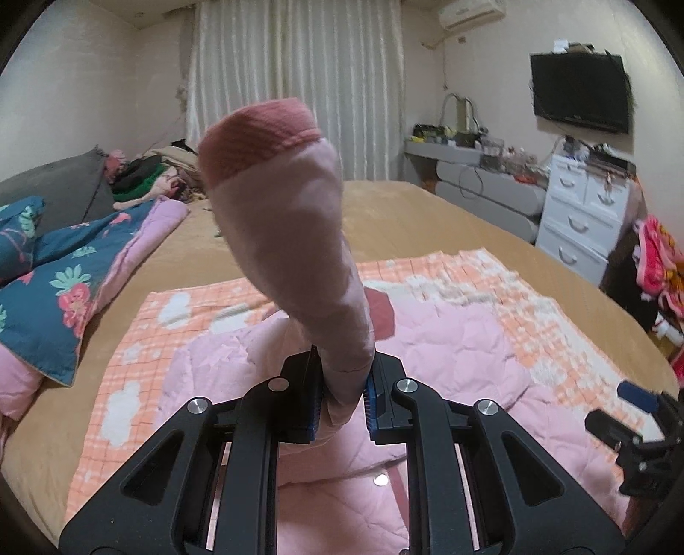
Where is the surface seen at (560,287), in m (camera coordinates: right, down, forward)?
(0.583, 0.042, 0.524)

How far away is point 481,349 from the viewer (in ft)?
1.120

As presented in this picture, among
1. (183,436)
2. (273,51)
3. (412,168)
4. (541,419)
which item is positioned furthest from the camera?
(412,168)

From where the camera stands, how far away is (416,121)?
2572mm

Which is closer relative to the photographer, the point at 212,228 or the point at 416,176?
the point at 212,228

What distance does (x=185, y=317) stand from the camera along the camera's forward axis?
1.667 feet

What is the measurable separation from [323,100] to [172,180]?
1.615 metres

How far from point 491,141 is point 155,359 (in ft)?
8.265

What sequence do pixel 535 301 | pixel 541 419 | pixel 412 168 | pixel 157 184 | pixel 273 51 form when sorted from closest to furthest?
pixel 541 419 → pixel 535 301 → pixel 157 184 → pixel 273 51 → pixel 412 168

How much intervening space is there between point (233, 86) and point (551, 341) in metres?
2.855

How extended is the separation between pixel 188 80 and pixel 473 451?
2.952 m

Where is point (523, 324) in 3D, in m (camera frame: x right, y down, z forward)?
(0.370, 0.107, 0.435)

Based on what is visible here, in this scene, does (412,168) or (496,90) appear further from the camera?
(412,168)

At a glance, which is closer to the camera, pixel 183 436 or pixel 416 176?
pixel 183 436

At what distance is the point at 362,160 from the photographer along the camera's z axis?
261.4 centimetres

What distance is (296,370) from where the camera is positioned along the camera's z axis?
0.282 ft

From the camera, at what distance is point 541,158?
1.375 meters

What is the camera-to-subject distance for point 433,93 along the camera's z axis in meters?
2.415

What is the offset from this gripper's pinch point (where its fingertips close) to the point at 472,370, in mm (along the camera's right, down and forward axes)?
(179, 100, 180)

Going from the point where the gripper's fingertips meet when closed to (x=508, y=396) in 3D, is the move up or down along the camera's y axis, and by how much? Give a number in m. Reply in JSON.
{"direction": "down", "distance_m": 0.132}

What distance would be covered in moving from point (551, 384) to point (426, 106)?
3104 mm

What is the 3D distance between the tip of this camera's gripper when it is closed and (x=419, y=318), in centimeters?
35.4

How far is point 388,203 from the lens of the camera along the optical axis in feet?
3.916

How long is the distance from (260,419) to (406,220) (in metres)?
0.983

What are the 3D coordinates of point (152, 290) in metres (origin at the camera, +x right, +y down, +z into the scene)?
(-0.544, 0.055, 0.617)

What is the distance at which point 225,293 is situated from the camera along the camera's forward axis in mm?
591

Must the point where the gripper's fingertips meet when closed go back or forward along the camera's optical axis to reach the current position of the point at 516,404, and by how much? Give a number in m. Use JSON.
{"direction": "forward", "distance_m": 0.141}
